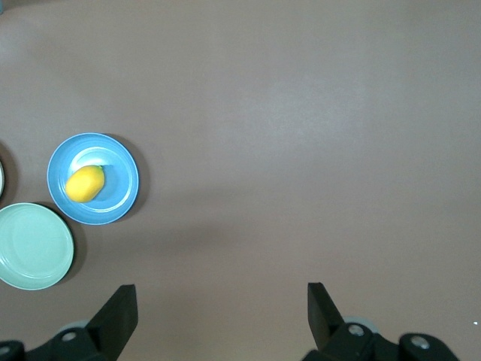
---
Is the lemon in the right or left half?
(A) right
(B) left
B

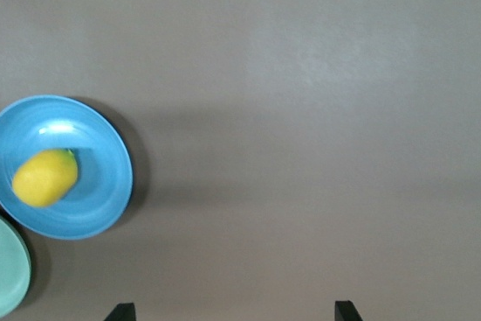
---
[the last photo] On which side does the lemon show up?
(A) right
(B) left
B

